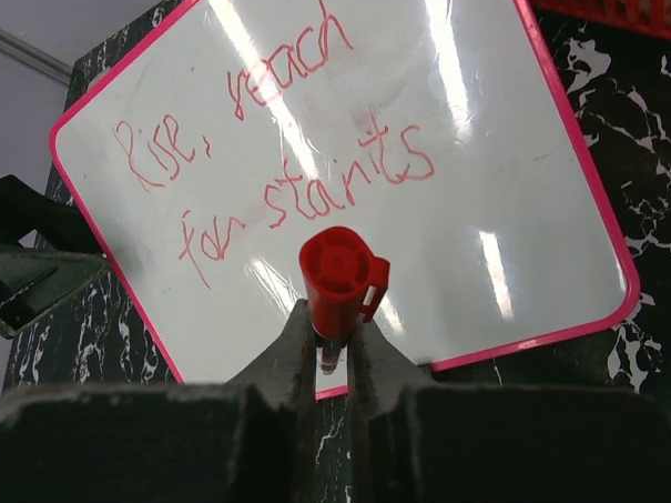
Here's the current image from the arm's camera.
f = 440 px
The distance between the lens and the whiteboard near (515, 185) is 23.0 cm.
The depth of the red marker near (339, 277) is 8.4 cm.
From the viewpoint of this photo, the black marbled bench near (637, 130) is 27.2 cm away.
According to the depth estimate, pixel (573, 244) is 22.7 cm from the camera.
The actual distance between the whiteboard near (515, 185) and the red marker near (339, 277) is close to 17.9 cm.
